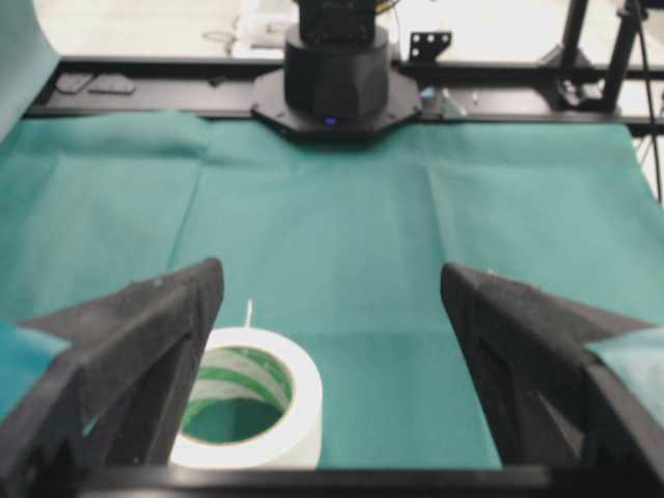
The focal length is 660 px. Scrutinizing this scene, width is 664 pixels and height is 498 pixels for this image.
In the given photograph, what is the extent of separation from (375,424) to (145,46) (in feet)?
7.420

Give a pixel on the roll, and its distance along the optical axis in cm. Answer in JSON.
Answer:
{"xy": [296, 416], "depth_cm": 38.0}

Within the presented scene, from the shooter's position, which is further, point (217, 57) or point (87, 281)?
point (217, 57)

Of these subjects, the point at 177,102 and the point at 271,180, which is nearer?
the point at 271,180

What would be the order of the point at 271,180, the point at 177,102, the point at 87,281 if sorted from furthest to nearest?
the point at 177,102, the point at 271,180, the point at 87,281

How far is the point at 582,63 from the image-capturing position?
0.906 m

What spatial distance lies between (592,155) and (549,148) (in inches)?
1.85

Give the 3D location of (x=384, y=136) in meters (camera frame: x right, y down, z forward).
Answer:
(0.073, -0.123, 0.751)

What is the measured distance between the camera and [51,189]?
2.147 feet

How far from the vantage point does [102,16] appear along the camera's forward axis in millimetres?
2689

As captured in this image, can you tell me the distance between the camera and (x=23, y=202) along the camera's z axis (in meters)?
0.634

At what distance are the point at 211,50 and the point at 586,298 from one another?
6.870 feet

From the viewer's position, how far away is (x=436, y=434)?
409 millimetres

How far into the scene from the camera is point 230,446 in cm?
36.2

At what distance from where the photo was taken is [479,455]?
40.2cm

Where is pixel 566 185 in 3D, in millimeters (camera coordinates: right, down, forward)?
(253, -61, 677)

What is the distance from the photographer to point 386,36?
76.3cm

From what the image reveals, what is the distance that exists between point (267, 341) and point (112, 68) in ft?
2.079
